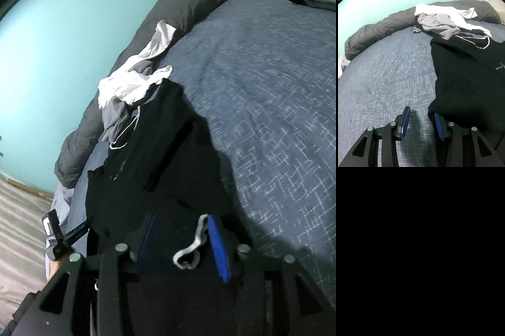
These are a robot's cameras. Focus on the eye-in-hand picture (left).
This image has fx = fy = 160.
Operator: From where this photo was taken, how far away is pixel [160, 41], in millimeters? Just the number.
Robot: 614
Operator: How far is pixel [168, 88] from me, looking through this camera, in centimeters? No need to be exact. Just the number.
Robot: 33
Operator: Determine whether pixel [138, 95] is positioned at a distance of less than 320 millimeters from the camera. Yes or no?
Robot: No.
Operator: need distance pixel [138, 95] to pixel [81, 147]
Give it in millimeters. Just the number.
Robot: 650
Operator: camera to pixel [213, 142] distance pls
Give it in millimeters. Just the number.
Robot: 193
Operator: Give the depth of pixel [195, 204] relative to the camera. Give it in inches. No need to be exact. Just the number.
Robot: 6
